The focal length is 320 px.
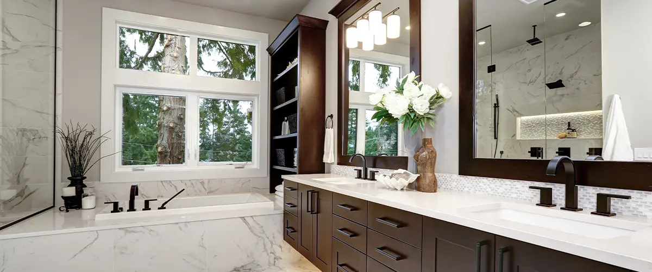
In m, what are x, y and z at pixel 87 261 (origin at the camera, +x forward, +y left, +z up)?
(2.40, 1.77, -0.93)

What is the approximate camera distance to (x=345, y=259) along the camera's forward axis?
1.82m

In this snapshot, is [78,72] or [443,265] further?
[78,72]

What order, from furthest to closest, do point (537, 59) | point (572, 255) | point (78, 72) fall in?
point (78, 72) → point (537, 59) → point (572, 255)

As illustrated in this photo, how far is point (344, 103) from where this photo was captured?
279cm

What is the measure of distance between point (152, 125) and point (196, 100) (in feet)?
1.81

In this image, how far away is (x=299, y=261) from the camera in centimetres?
312

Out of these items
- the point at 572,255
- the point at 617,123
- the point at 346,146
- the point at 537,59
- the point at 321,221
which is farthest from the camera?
the point at 346,146

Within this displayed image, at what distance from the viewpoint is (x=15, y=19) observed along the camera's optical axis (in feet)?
8.68

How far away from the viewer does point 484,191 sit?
5.08ft

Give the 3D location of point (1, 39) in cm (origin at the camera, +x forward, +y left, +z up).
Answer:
(248, 248, 74)

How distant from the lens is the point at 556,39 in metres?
1.28

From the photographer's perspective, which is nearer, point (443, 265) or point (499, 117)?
point (443, 265)

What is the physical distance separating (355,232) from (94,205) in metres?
2.81

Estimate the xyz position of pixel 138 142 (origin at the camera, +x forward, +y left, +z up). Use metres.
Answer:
(3.59, 2.09, -0.07)

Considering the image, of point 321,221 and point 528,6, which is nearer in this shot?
point 528,6

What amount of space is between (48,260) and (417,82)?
2808 mm

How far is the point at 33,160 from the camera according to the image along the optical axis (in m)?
2.91

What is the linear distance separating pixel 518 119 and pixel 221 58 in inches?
135

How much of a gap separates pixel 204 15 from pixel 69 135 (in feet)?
6.28

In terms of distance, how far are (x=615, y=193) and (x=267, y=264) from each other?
257 cm

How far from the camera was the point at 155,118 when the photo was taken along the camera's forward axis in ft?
12.0

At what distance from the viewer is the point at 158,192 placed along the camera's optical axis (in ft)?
11.8
